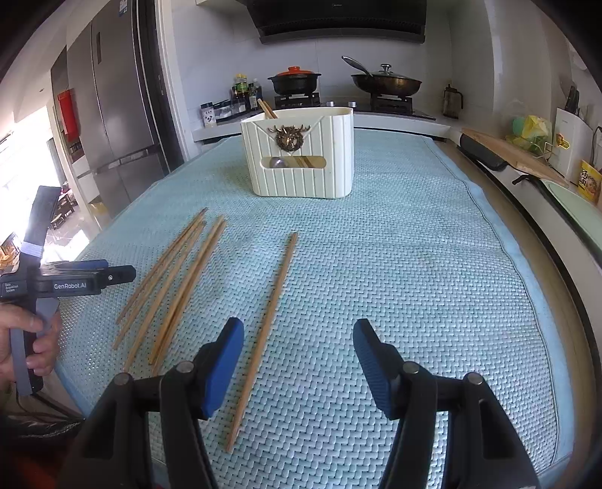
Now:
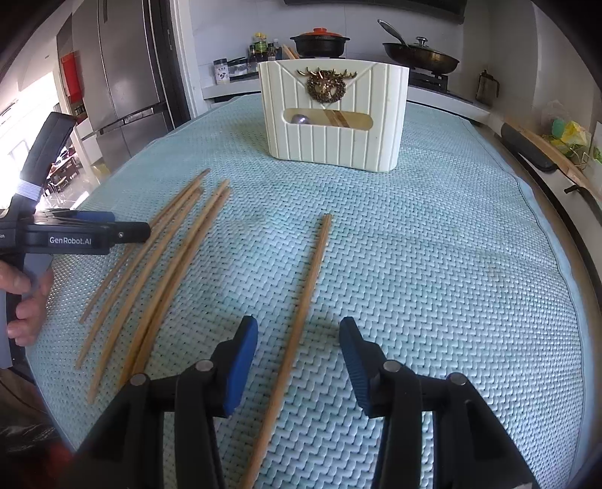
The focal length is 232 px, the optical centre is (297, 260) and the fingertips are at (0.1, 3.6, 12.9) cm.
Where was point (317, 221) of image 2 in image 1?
[288, 238]
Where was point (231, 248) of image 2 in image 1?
[230, 259]
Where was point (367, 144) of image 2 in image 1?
[324, 178]
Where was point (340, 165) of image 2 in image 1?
[306, 196]
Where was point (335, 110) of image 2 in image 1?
[298, 155]
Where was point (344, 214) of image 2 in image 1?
[307, 231]
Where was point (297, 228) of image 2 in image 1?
[274, 244]
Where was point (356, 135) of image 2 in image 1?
[315, 173]
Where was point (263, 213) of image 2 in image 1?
[251, 236]
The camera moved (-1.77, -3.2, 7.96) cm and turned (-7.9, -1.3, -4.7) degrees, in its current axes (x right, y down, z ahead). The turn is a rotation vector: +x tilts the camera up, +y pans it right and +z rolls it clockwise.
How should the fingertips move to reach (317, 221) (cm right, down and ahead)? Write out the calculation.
Same point in image 1: (288, 238)
Lens distortion: small
Corrected for the turn = (288, 238) rotated by (7.9, 1.3, 4.7) degrees = (296, 205)
Shift in x = 296 - 317 = -21 px
Pixels from centre = 296 - 297 = -1 px
Depth = (focal length · move right - pixels from centre · move ahead) / shift = (232 · (-1.77) - (-1) · 7.96) / (-21) = (-410.64 - (-7.96)) / (-21) = -402.68 / (-21) = 19.2 cm
Right of the camera = (x - centre x) · depth / focal length = (317 - 297) · 19.2 / 232 = 1.7 cm
Down from the camera = (y - centre y) · depth / focal length = (221 - 260) · 19.2 / 232 = -3.2 cm
Offset = (right, down, depth) - fingertips = (1.7, -3.2, 19.2) - (0.1, 3.6, 12.9) = (1.6, -6.8, 6.3) cm
Would closing now pinch that exact spot? no
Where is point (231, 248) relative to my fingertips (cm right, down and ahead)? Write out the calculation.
Same point in image 1: (230, 259)
Lens distortion: small
Corrected for the turn = (230, 259) rotated by (7.9, 1.3, 4.7) degrees = (237, 222)
Shift in y = 222 - 248 = -26 px
Pixels from centre = 222 - 260 = -38 px
Depth = (focal length · move down - pixels from centre · move ahead) / shift = (232 · (-3.2) - (-38) · 7.96) / (-26) = (-742.4 - (-302.48)) / (-26) = -439.92 / (-26) = 16.9 cm
Right of the camera = (x - centre x) · depth / focal length = (231 - 297) · 16.9 / 232 = -4.8 cm
Down from the camera = (y - centre y) · depth / focal length = (248 - 260) · 16.9 / 232 = -0.9 cm
Offset = (right, down, depth) - fingertips = (-4.8, -0.9, 16.9) - (0.1, 3.6, 12.9) = (-4.9, -4.5, 4.0) cm
Would closing now pinch that exact spot? no
